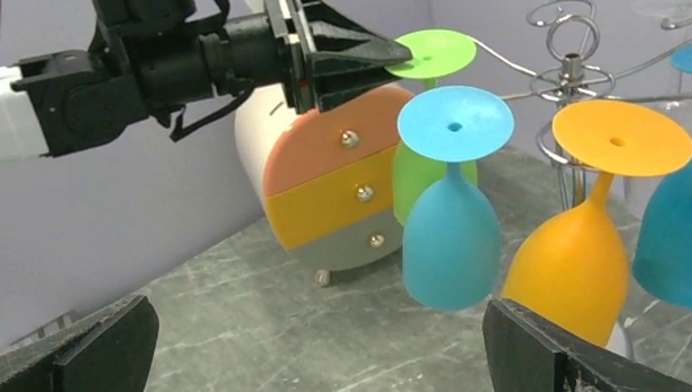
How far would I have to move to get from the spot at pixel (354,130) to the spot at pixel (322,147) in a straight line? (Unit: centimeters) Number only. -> 4.0
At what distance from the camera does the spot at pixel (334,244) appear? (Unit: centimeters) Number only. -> 71.0
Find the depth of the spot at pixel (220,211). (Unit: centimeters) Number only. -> 89.7
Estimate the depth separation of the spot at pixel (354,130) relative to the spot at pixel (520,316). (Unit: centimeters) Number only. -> 51.8
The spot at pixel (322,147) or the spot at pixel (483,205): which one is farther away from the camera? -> spot at pixel (322,147)
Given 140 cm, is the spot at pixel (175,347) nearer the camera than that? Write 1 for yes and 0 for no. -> 1
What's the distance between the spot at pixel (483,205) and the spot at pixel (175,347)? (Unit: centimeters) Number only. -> 48.4
